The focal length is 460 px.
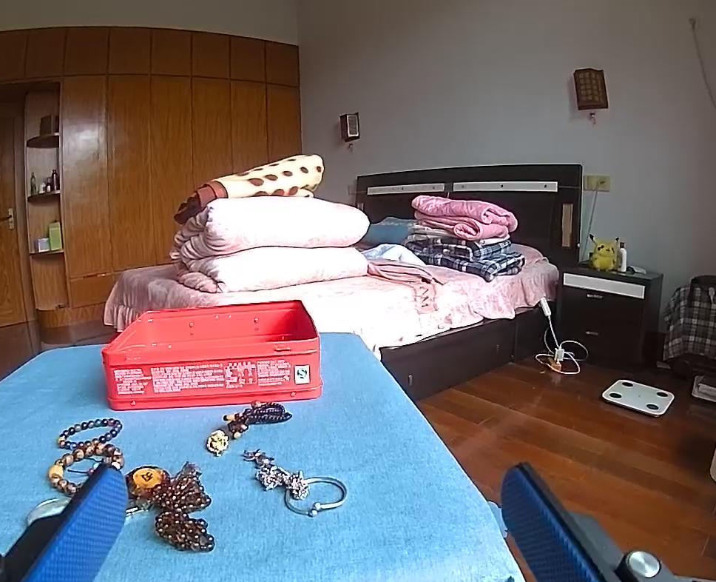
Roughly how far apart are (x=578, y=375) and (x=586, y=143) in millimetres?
1355

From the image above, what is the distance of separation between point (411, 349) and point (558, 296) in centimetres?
105.4

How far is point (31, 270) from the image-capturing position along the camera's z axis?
3124 millimetres

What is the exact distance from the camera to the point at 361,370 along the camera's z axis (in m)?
0.584

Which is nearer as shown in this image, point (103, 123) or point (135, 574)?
point (135, 574)

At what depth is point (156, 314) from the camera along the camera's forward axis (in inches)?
25.66

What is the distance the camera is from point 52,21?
264.8 cm

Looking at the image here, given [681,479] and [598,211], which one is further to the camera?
[598,211]

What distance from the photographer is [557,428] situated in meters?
1.456

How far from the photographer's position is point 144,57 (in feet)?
10.655

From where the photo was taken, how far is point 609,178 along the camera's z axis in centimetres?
226.7

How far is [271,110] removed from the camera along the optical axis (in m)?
4.126

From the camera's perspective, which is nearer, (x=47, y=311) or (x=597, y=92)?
(x=597, y=92)

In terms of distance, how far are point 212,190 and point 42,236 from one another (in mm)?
2694

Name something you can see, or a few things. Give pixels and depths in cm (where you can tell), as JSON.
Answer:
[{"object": "thin silver ring bracelet", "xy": [318, 497]}, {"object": "amber pendant", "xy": [177, 506], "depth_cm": 26.8}, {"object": "wooden floor", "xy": [573, 443], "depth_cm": 133.7}, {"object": "dark tasselled bead string", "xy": [259, 417]}]

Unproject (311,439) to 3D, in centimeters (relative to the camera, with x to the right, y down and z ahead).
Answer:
(-4.2, 13.4, 39.7)

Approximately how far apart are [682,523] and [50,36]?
466.4 cm

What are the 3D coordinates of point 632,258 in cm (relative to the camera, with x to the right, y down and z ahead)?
(154.8, -22.1, 222.4)
